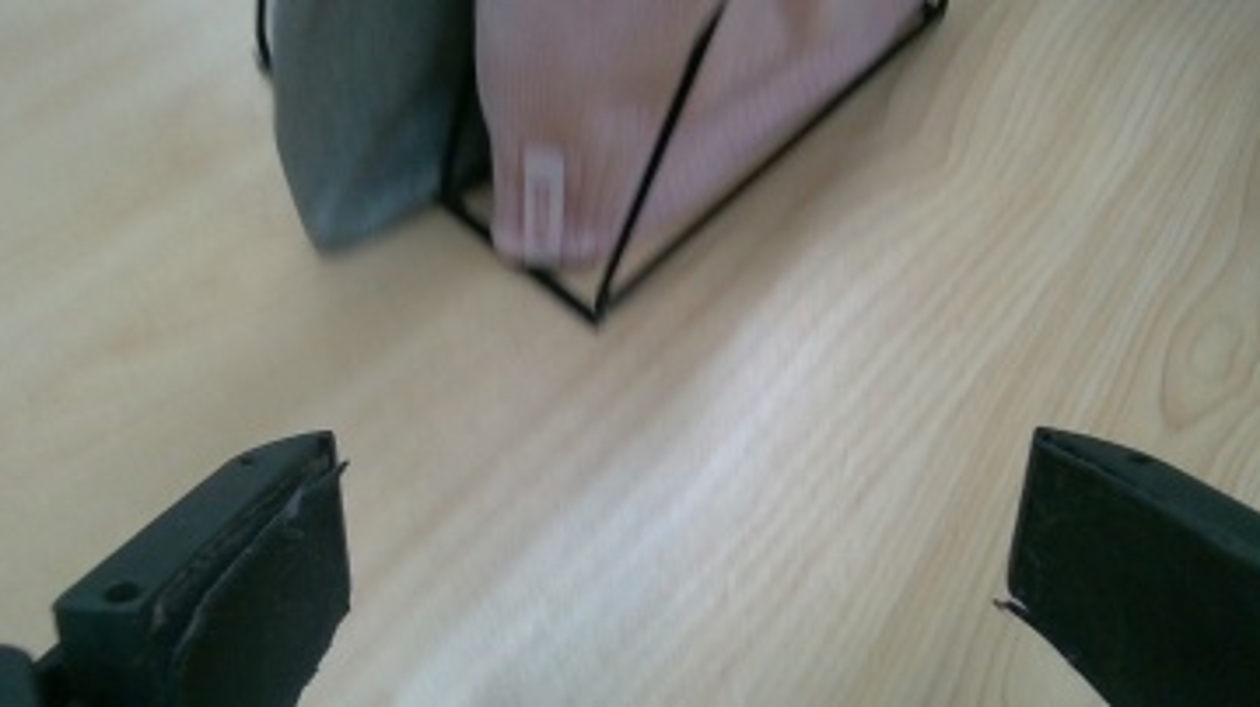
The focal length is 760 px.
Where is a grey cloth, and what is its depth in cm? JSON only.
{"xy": [369, 57], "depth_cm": 18.7}
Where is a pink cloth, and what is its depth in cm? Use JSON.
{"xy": [582, 61], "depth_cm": 16.5}
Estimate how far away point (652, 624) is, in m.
0.178
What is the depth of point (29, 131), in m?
0.249
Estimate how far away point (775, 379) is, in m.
0.209
